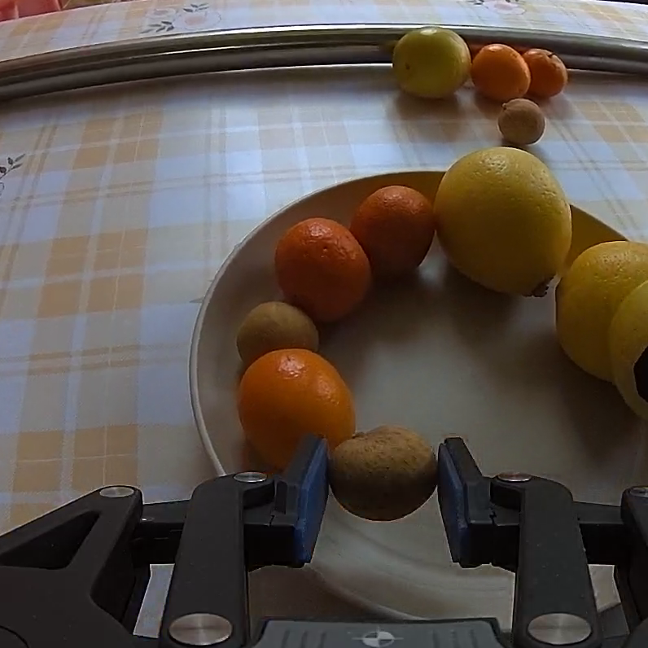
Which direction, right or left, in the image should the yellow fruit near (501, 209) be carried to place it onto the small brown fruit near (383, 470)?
Left.

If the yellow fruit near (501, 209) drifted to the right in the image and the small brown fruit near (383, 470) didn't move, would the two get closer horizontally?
No.

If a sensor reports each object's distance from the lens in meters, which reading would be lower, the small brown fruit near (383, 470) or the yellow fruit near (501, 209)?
The small brown fruit.

